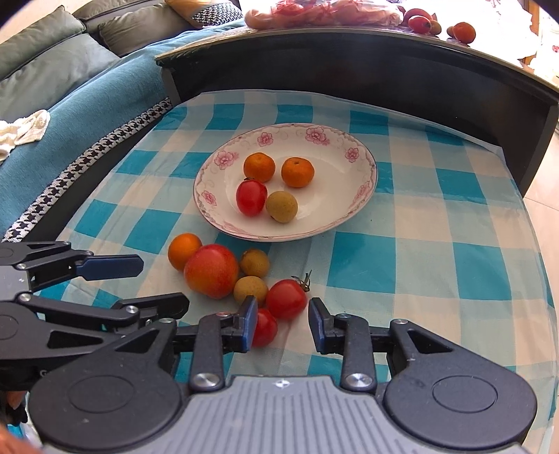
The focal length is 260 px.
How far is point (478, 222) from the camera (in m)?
0.21
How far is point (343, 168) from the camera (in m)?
0.27
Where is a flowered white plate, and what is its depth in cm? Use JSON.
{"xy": [335, 196], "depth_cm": 25.2}
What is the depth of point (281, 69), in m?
0.32
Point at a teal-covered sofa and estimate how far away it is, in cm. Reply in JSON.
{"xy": [87, 91], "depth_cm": 29.8}
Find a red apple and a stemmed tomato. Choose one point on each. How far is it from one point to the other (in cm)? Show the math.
Red apple: at (210, 271), depth ~ 18.9 cm
Stemmed tomato: at (287, 299), depth ~ 18.1 cm
Offset in the image plane ~ 6.0 cm
Depth offset = 18.9 - 18.1 = 0.8 cm
Distance = sqrt(offset in the image plane**2 + depth offset**2) = sqrt(6.0**2 + 0.8**2) = 6.1 cm
